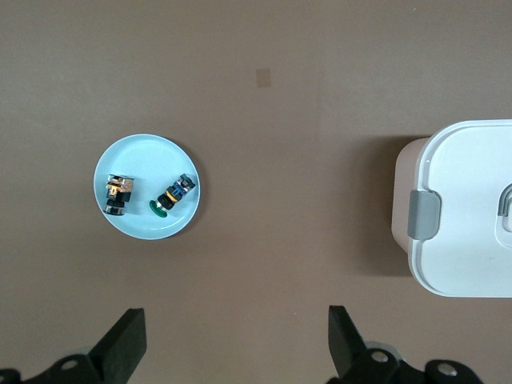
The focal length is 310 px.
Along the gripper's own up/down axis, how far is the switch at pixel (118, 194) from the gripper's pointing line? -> Up: 3.2 centimetres
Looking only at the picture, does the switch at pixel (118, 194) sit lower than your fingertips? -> No
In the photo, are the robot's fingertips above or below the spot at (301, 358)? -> Above
